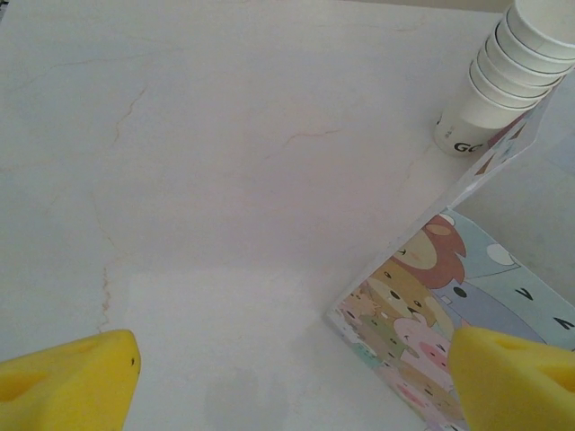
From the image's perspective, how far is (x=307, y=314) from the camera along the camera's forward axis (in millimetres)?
369

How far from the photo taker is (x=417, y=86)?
1.739ft

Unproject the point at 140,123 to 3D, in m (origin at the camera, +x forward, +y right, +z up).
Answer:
(0.446, -0.187, 0.116)

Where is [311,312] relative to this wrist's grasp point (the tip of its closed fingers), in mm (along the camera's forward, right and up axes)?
(276, 23, -68)

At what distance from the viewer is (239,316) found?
36.0cm

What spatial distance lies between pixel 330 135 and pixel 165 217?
23.5cm

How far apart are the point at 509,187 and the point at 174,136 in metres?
0.369

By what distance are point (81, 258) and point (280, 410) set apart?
25.4 centimetres

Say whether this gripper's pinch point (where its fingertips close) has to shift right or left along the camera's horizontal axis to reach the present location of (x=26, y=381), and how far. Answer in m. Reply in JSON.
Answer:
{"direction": "left", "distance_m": 0.055}

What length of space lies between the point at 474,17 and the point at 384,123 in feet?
1.069

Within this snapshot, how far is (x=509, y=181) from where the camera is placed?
0.222 meters

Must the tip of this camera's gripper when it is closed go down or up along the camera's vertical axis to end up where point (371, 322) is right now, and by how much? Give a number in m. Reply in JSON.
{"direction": "down", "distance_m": 0.046}

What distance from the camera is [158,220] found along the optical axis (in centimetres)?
39.4

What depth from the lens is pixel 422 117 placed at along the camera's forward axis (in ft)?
1.656

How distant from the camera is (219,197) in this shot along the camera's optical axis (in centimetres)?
41.5

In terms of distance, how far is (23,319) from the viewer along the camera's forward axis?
33.7cm

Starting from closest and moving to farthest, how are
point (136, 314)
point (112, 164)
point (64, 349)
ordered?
point (64, 349) < point (136, 314) < point (112, 164)

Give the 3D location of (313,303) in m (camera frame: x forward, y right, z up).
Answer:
(0.375, 0.027, -0.093)

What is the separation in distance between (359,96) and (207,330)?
0.374 metres

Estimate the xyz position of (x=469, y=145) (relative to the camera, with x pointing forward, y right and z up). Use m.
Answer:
(0.454, 0.235, 0.089)

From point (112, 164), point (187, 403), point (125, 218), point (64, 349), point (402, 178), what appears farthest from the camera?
point (402, 178)

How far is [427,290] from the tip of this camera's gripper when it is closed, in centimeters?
10.5

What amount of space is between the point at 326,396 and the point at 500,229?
0.716ft

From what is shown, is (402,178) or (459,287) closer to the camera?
(459,287)

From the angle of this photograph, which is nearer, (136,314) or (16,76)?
(136,314)

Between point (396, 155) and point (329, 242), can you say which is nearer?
point (329, 242)

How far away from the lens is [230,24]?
54.2 cm
